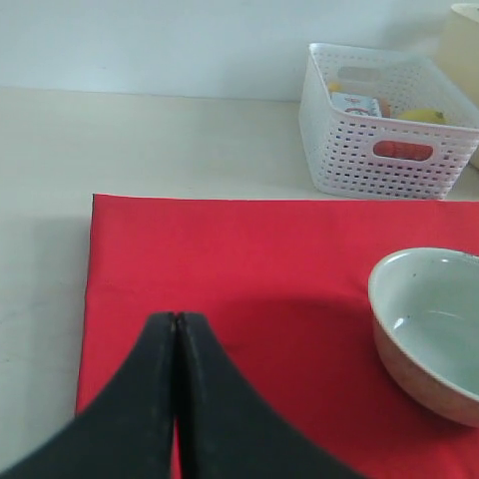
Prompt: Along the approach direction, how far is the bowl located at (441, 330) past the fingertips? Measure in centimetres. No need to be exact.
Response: The bowl located at (441, 330) is 19 cm ahead.

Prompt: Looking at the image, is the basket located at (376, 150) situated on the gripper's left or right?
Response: Easy: right.

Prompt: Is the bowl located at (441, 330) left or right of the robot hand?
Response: Right!

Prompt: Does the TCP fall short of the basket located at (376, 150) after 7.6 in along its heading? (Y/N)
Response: Y.

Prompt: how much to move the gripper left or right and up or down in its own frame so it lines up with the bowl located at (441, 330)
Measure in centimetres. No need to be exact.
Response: Go 18 cm right and 12 cm down.

